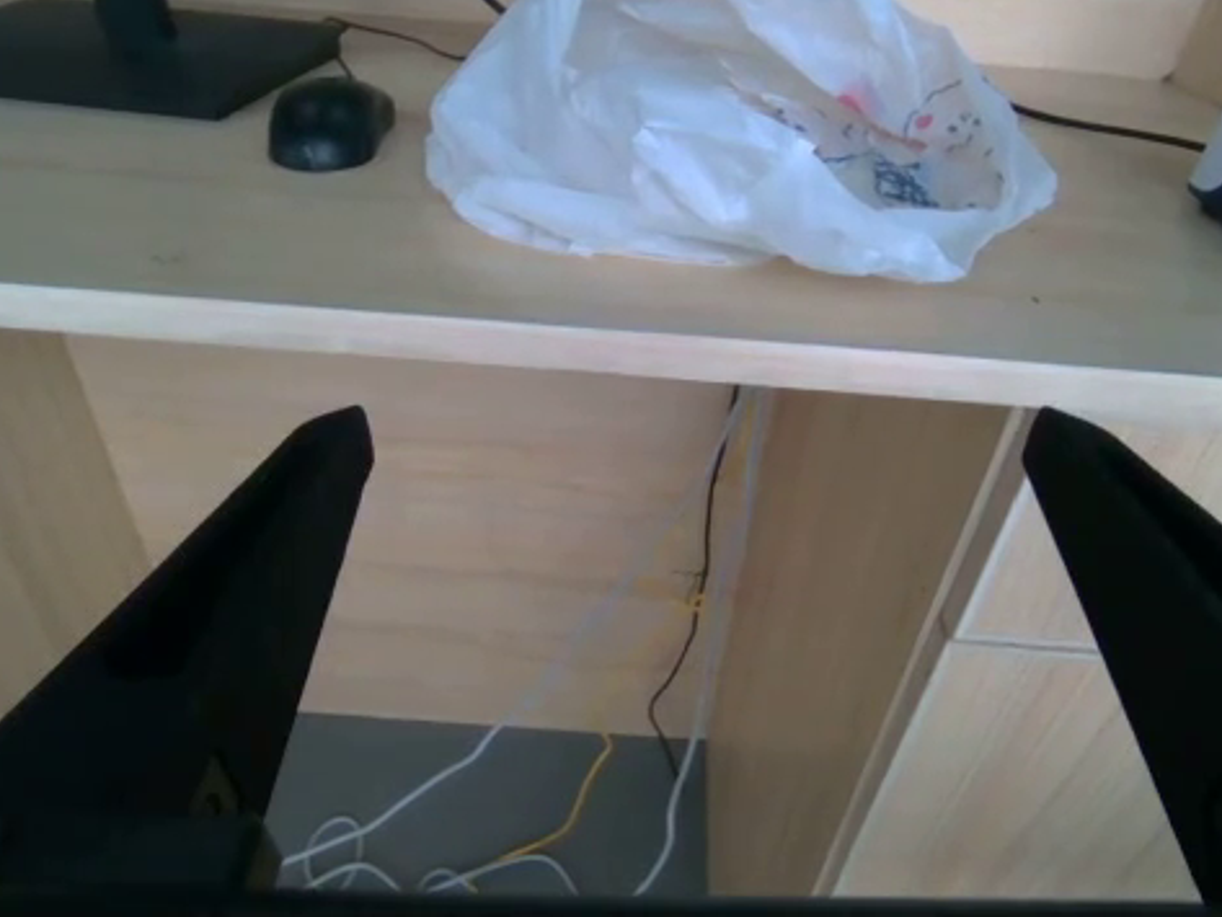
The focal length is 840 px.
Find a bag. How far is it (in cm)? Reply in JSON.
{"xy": [680, 125], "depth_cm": 28.2}
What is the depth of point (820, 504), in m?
0.621
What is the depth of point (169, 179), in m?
0.386
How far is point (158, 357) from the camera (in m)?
0.855
